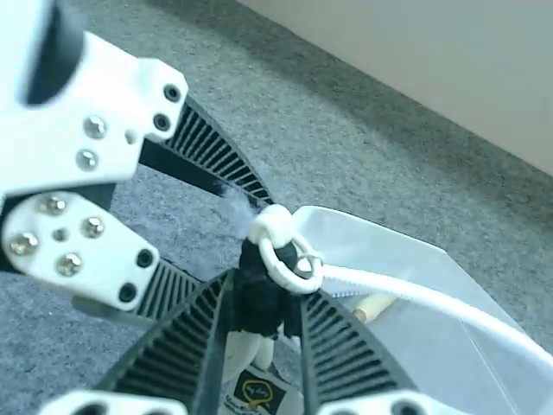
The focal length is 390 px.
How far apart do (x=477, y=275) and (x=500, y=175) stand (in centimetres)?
15.7

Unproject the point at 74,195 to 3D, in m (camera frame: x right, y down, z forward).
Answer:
(-0.054, -0.003, 0.100)

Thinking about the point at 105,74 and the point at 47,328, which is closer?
the point at 105,74

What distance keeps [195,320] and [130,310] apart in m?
0.03

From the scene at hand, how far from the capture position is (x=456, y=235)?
0.37 meters

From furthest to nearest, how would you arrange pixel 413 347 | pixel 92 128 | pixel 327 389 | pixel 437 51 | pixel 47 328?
1. pixel 437 51
2. pixel 413 347
3. pixel 47 328
4. pixel 92 128
5. pixel 327 389

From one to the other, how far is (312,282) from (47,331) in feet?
0.70

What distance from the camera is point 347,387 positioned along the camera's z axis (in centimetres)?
8.1

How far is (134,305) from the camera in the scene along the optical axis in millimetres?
114

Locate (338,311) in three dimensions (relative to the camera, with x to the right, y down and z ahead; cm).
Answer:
(1.4, 2.7, 10.1)

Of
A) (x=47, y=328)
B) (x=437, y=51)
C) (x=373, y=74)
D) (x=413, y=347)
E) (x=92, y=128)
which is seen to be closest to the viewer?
(x=92, y=128)

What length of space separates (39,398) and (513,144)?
1.726 ft

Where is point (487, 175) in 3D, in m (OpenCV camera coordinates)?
(0.225, -0.036, 0.436)

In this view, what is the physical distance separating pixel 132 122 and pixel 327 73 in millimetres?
427

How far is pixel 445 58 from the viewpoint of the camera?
47.0 cm

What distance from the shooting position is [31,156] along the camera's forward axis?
0.09 meters

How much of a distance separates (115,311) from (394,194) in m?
0.32

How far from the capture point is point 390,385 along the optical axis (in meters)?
0.08

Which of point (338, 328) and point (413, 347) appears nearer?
point (338, 328)

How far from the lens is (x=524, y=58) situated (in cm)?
42.2

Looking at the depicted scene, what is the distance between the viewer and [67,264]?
0.323ft

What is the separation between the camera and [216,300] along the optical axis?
106 mm

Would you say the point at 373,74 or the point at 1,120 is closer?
the point at 1,120
